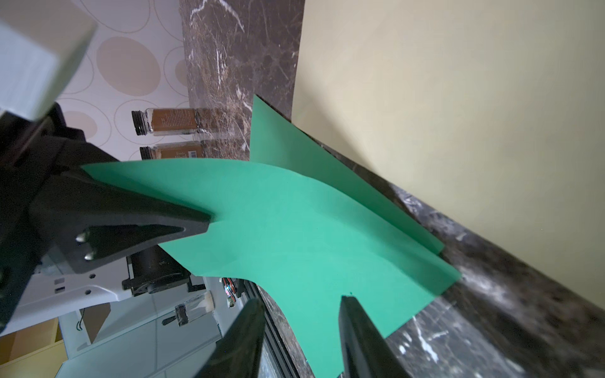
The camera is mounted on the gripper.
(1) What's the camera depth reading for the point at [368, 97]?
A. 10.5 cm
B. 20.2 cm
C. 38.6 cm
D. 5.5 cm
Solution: A.
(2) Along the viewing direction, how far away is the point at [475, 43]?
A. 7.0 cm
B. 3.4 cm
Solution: A.
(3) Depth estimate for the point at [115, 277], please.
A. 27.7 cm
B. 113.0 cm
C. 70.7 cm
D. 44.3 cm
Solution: A.
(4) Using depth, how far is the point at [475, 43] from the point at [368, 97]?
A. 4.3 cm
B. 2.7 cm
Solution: A.
